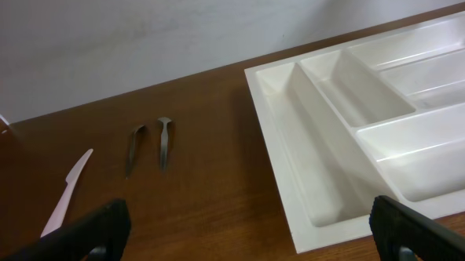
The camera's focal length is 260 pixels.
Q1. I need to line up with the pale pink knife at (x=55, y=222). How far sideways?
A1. 10.1 inches to the left or so.

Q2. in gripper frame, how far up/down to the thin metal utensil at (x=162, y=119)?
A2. You'd move 5.3 inches down.

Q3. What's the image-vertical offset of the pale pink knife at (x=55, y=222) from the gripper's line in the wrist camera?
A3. Nudge it 7.6 inches down.

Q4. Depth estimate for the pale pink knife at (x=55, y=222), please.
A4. Maybe 13.0 inches.

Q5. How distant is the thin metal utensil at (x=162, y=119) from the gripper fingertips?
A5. Close to 16.4 inches.

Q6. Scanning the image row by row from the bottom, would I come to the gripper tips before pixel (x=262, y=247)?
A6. No.

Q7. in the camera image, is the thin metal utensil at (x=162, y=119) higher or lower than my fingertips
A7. In the camera image, the thin metal utensil at (x=162, y=119) appears higher than the fingertips.

